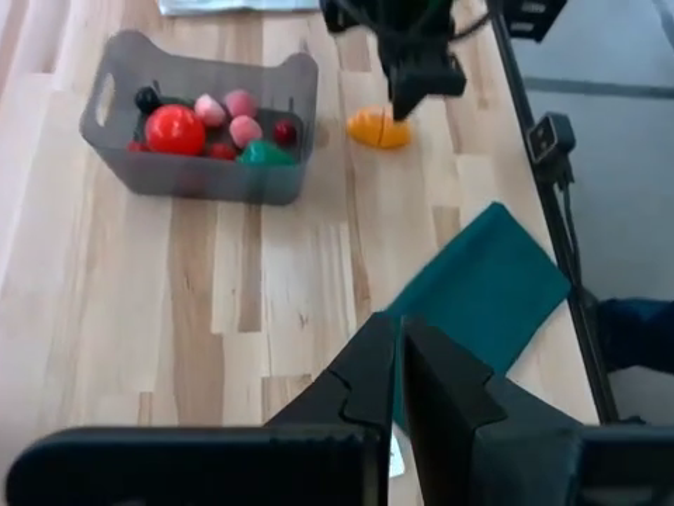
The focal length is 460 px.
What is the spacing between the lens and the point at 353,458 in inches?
1.37

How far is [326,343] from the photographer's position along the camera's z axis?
16.57 inches

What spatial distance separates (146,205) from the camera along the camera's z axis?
0.457m

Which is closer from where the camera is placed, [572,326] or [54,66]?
[572,326]

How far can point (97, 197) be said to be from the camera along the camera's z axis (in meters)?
0.455

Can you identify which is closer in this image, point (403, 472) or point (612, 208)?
point (403, 472)

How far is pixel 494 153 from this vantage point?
53.6cm

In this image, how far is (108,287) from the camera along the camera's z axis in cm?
42.0

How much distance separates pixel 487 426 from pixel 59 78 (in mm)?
591

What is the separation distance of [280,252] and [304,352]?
0.101 m

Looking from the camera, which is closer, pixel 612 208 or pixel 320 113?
pixel 320 113

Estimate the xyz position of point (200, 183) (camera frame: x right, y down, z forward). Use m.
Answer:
(-0.127, -0.065, 0.433)

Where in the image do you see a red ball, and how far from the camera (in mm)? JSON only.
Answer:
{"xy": [173, 130], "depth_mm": 444}

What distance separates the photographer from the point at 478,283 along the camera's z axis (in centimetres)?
45.3

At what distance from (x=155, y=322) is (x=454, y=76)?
325 millimetres

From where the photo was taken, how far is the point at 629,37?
2061 millimetres

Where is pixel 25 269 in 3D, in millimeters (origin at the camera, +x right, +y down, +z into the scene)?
(-277, 15, 418)

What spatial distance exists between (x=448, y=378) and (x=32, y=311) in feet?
1.431
